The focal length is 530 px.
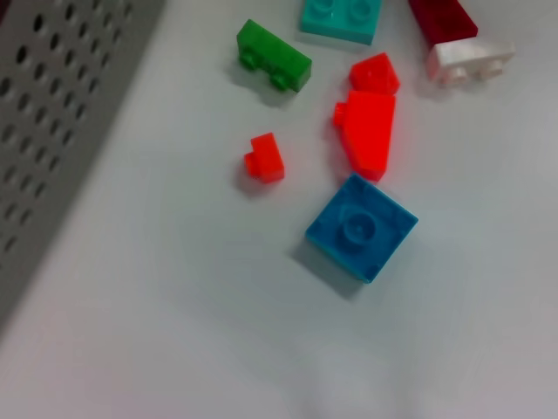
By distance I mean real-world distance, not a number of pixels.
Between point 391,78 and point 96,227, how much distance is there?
136mm

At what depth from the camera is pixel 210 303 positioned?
0.212 m

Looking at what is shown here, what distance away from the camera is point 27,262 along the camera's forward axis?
0.197 metres

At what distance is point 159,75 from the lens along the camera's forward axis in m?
0.231

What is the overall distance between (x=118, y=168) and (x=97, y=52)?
5.4 cm

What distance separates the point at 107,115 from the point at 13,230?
0.189ft

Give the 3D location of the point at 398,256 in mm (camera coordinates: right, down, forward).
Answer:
(50, 18, 214)

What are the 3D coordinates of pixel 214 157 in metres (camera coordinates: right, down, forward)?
(-0.025, -0.023, 0.224)

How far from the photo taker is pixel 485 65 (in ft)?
0.716

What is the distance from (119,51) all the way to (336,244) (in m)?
0.109

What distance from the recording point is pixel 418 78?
0.751 feet

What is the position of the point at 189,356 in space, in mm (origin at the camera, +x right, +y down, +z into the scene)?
(-33, 56, 209)

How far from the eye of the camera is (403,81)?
229 millimetres

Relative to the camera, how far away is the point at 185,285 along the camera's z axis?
8.43 inches

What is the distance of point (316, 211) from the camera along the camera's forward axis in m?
0.219

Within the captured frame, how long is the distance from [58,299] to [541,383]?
0.191 meters

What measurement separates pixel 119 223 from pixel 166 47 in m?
0.080

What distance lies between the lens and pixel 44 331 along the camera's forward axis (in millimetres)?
212
